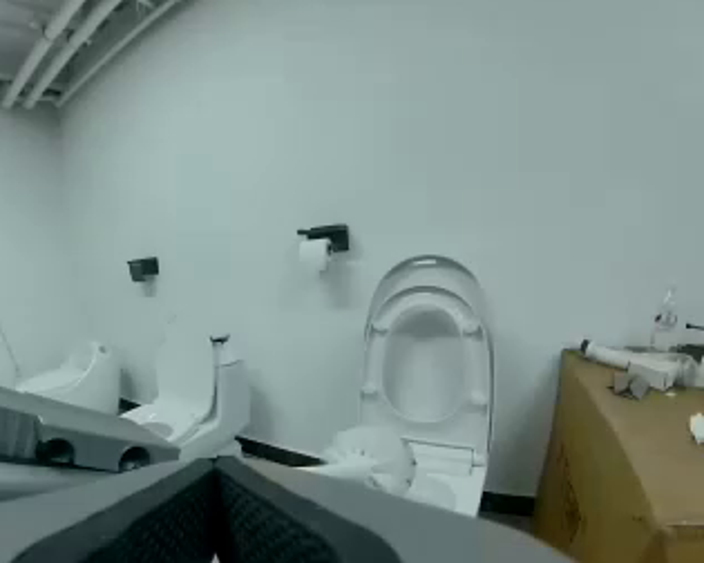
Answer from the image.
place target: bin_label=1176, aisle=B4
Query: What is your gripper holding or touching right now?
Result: I can't tell for sure, but a round, whitish, translucent object is just beyond my gripper, in front of the toilet with the raised lid.
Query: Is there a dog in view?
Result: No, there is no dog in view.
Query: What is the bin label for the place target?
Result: The bin label is 1176.
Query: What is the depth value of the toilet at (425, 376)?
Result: 1.03 meters
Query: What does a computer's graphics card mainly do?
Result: It mainly renders images and video for output to a display.
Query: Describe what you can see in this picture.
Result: White toilets stand along a pale wall with dark toilet paper holders, and a brown cardboard box with assorted items on top is at the right.
